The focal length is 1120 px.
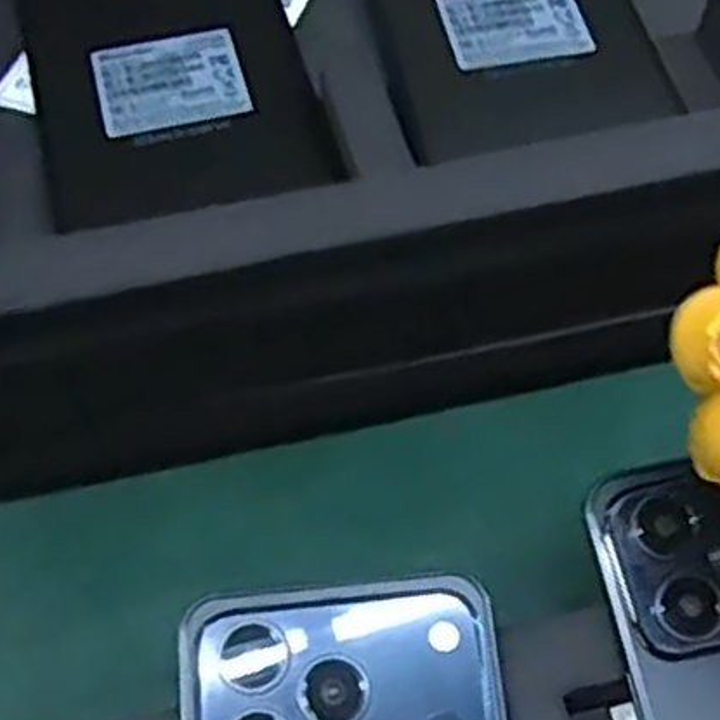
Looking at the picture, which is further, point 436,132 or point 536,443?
point 536,443

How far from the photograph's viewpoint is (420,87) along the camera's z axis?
31.4 cm

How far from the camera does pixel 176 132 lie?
1.013 ft

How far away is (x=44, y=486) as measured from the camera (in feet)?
1.11

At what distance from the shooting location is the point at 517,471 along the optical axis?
0.35 meters

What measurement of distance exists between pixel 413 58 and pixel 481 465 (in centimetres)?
12.6

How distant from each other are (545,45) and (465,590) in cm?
15.7

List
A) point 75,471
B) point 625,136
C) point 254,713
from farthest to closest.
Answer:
1. point 75,471
2. point 625,136
3. point 254,713

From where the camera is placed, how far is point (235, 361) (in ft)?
1.01

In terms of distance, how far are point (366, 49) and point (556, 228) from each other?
81 mm

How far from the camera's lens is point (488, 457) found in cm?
35.6

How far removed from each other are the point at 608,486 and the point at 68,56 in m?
0.19

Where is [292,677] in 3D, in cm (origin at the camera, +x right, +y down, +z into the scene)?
(-1.6, 7.5, 26.4)

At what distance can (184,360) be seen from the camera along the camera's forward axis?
0.30m

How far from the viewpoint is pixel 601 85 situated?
31.2 cm

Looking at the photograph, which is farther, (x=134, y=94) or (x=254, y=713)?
(x=134, y=94)

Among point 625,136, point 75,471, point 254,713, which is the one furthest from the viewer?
point 75,471

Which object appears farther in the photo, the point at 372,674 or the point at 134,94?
the point at 134,94

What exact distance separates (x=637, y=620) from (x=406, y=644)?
5.7 centimetres

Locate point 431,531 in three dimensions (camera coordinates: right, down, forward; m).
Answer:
(0.021, 0.052, 0.337)

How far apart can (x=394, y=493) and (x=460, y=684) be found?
8.9cm

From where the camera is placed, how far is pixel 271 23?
1.085 ft

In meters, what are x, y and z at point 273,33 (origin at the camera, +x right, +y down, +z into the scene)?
(-0.025, -0.094, 0.328)
